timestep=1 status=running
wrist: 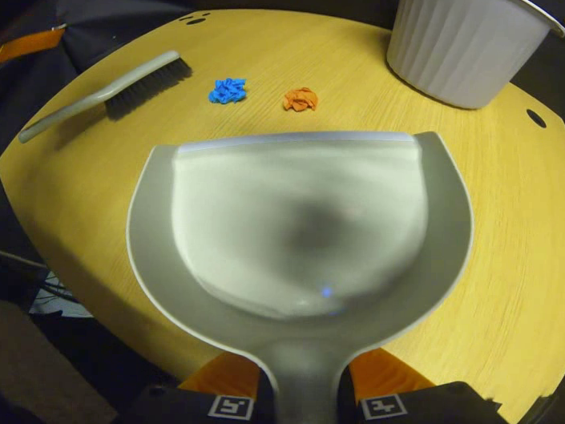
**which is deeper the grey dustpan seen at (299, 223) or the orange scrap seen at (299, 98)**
The orange scrap.

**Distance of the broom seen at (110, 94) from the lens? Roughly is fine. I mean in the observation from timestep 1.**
0.24 metres.

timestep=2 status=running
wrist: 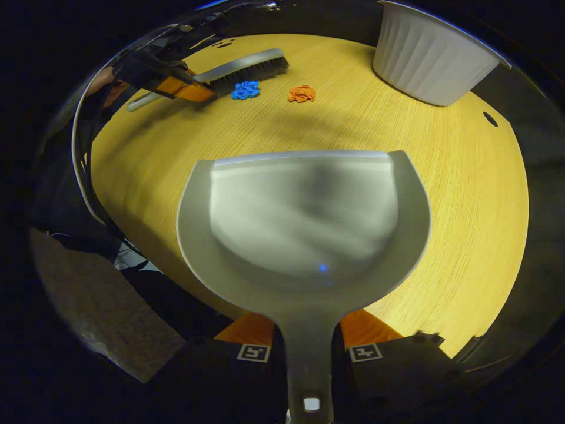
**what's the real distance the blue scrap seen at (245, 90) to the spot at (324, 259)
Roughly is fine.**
0.30 metres.

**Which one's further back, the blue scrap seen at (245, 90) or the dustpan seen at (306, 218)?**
The blue scrap.

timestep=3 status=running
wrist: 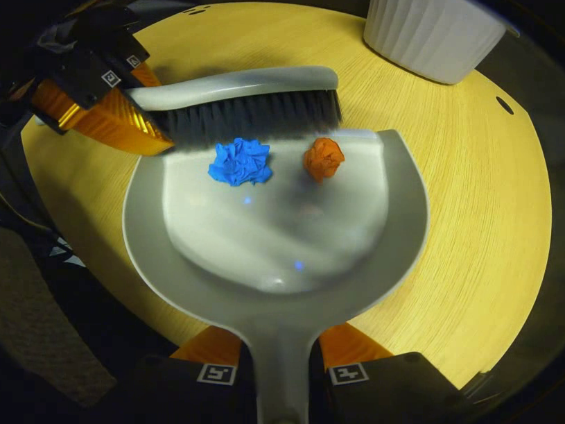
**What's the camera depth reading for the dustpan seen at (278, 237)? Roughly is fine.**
0.16 metres.

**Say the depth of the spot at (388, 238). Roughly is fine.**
0.15 metres.

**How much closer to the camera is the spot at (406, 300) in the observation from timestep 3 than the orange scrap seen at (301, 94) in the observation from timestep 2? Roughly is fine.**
0.07 metres.

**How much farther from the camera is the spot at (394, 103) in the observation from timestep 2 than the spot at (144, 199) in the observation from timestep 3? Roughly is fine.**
0.06 metres.

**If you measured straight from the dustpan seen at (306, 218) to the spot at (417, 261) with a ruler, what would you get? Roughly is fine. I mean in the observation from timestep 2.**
0.10 metres.

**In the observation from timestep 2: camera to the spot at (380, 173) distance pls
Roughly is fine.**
0.16 metres.

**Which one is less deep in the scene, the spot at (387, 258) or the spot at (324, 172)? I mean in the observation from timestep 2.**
The spot at (387, 258).

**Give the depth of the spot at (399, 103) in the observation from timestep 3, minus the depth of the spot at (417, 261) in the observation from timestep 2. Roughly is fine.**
0.11 metres.

